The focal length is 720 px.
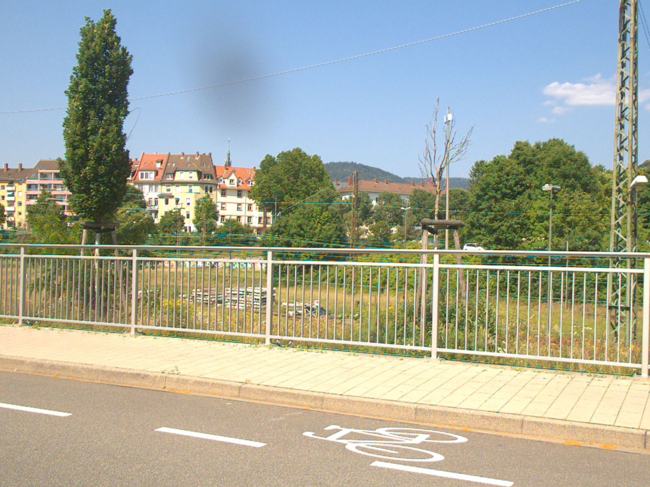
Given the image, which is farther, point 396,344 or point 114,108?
point 114,108

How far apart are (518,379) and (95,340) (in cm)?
620

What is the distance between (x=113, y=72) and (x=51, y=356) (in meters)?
6.34

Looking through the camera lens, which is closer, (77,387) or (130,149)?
(77,387)

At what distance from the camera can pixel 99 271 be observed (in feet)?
45.6

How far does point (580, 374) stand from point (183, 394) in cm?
432

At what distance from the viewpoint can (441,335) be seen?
9.28 m

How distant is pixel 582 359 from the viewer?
8.23 m

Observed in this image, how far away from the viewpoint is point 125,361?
9057 millimetres

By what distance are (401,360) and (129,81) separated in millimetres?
8449

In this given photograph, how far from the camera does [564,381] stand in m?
7.51

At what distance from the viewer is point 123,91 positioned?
46.9 feet

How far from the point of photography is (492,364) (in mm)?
8579

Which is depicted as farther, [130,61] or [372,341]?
[130,61]

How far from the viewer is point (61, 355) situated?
30.9ft

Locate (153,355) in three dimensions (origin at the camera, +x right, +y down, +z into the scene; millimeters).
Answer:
(-2204, 1376, 9455)

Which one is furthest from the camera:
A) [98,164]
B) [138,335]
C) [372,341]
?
[98,164]

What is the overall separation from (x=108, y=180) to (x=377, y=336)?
655 centimetres

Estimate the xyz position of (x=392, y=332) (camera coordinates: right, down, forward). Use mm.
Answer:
(1004, 1244, 10587)

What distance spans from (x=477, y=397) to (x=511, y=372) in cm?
128

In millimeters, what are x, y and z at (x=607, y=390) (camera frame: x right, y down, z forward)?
(2841, 1417, 7150)

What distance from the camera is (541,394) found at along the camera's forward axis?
277 inches

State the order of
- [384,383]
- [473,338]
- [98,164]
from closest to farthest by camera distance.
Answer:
[384,383] → [473,338] → [98,164]
